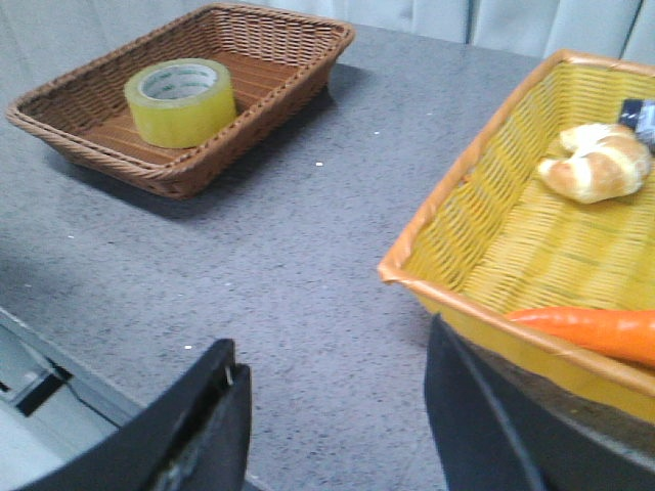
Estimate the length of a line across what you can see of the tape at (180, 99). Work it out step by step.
Physical span ~ 10.5 cm
Edge pixels: (132, 115), (231, 91)
Apparent span = sqrt((231 - 132)**2 + (115 - 91)**2) = 102 px
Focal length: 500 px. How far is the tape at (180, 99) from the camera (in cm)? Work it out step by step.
Distance = focal length * physical span / apparent span = 500 * 10.5 / 102 = 51.5 cm
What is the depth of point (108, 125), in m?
0.586
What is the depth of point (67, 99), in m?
0.558
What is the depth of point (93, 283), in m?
0.424
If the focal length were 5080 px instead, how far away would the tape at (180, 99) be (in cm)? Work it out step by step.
Distance = focal length * physical span / apparent span = 5080 * 10.5 / 102 = 522.9 cm
